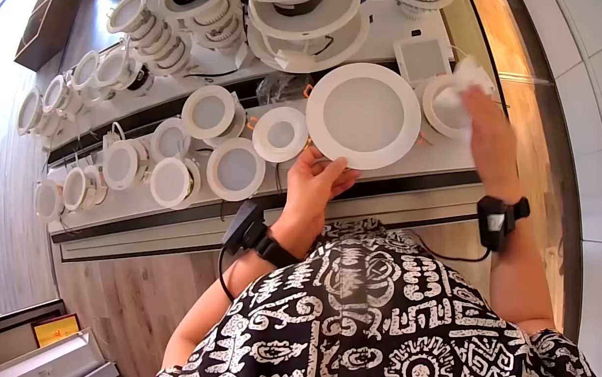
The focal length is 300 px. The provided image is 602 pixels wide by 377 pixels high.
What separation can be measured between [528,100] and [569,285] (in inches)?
43.71

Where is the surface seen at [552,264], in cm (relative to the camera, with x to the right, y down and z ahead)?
(138.3, 39.5, 120.4)

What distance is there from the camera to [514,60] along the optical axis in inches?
51.67

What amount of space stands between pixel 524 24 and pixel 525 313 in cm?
186.5

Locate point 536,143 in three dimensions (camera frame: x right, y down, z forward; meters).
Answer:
(1.223, -0.278, 1.235)

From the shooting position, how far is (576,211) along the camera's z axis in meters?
1.164

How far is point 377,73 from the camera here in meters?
0.428

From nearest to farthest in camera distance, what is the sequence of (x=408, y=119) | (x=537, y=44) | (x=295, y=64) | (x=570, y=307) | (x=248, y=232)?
(x=248, y=232) < (x=408, y=119) < (x=295, y=64) < (x=570, y=307) < (x=537, y=44)

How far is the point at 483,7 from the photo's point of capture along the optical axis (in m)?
1.345

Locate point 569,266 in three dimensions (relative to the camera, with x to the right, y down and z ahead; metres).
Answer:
(1.506, 0.409, 1.164)

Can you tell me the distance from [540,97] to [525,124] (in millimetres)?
232

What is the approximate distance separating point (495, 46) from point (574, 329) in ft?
5.872

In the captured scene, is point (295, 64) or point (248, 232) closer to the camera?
point (248, 232)

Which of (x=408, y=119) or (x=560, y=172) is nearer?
(x=408, y=119)

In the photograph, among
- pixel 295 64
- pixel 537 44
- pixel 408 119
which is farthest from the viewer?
pixel 537 44

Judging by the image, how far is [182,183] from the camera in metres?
0.476

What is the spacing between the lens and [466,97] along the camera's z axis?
0.363 metres

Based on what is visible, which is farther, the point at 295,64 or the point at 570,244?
the point at 570,244

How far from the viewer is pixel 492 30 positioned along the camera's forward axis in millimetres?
1331

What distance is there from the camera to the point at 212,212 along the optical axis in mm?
580

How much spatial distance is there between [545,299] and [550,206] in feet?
4.470

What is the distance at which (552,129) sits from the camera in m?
1.224

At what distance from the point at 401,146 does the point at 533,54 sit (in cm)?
163.9
